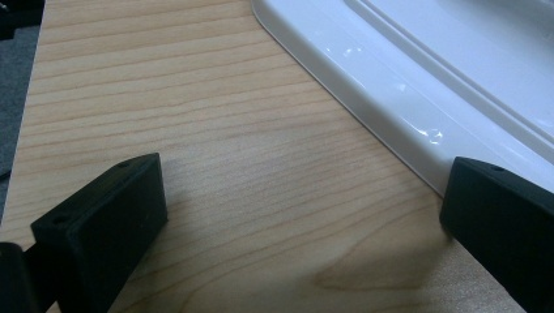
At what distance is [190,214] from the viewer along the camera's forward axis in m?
0.101

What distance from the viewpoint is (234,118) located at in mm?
117

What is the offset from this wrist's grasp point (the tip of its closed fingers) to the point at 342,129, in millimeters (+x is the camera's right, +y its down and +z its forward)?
(17, -18, 1)

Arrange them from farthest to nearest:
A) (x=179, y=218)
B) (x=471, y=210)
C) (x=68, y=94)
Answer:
(x=68, y=94) → (x=179, y=218) → (x=471, y=210)

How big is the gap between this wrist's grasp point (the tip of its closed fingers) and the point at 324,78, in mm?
44

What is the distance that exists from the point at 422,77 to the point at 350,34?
0.110ft

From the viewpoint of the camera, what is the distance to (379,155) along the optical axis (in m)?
0.110

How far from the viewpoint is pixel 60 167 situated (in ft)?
0.351

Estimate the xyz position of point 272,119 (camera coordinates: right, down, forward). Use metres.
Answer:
(-0.002, -0.015, 0.117)

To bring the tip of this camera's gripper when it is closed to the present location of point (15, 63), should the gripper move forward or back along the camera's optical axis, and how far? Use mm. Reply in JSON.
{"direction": "forward", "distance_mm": 719}

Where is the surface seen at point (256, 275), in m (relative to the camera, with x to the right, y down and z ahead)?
(-0.007, 0.039, 0.092)

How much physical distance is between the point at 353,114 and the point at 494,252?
0.067 m

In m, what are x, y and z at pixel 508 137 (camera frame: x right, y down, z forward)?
(0.079, -0.007, 0.095)

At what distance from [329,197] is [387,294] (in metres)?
0.036

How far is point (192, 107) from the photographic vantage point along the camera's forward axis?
119mm

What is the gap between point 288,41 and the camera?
0.130 metres

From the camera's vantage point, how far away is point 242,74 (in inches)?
4.95

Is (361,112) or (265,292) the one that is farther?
(361,112)

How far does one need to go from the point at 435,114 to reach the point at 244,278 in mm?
84

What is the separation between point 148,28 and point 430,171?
0.459ft

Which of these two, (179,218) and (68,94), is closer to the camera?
(179,218)

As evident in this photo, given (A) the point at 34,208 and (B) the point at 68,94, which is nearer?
(A) the point at 34,208

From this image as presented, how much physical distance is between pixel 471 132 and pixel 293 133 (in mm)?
62

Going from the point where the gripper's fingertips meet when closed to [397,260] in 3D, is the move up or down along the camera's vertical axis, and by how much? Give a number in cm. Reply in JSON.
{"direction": "down", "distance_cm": 2.7}

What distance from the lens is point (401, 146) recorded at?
108 mm

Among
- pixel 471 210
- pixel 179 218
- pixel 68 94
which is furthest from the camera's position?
pixel 68 94

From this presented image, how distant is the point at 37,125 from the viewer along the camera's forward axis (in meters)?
0.114
